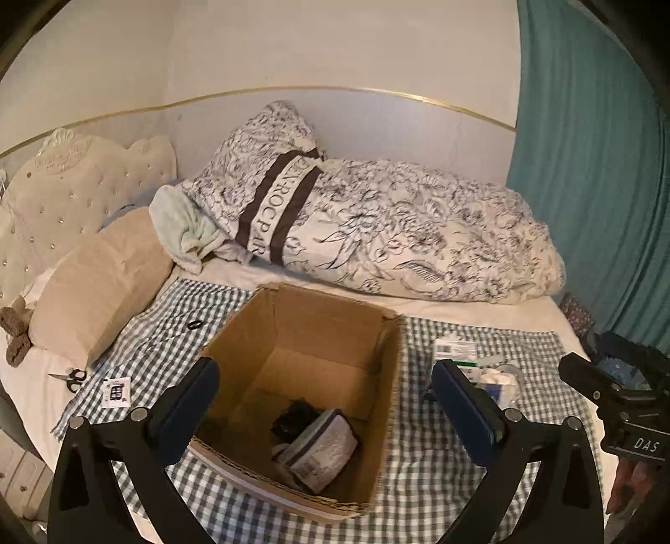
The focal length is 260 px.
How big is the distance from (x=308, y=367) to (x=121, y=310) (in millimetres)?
424

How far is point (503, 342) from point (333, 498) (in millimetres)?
497

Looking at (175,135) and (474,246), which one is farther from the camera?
(175,135)

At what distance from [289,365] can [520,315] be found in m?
0.649

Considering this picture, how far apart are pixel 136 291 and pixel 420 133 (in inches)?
50.86

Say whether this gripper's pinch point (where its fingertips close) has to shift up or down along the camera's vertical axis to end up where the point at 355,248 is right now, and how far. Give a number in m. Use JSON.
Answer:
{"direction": "up", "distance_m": 0.124}

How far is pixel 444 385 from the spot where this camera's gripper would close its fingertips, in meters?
0.062

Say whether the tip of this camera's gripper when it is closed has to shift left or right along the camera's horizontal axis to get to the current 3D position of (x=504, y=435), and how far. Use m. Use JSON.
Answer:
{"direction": "right", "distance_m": 0.055}

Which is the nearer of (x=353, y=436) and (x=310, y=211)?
(x=353, y=436)

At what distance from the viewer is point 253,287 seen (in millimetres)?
657

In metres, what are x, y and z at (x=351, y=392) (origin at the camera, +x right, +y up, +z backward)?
(0.045, -0.179, -0.411)

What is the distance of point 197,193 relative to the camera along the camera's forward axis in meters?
0.641

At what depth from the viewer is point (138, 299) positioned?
1.627 feet

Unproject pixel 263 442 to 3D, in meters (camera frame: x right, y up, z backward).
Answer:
(-0.092, -0.232, -0.327)

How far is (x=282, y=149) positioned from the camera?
671 mm

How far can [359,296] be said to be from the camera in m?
0.641

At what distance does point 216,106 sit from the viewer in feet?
3.694

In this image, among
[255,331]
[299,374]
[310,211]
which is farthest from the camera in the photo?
[310,211]

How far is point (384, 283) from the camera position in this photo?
0.607 m

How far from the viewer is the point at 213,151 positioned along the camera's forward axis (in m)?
1.293

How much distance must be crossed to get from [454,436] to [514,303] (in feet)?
1.616

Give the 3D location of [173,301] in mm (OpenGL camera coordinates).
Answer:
(-376, -37, -565)

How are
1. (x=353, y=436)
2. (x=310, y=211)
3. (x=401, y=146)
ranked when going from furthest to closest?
1. (x=401, y=146)
2. (x=310, y=211)
3. (x=353, y=436)

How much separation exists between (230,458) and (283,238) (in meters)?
0.470

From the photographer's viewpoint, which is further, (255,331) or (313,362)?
(313,362)

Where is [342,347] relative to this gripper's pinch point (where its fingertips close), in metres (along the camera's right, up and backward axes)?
(0.031, -0.069, -0.304)

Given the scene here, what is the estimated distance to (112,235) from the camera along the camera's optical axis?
1.833 ft
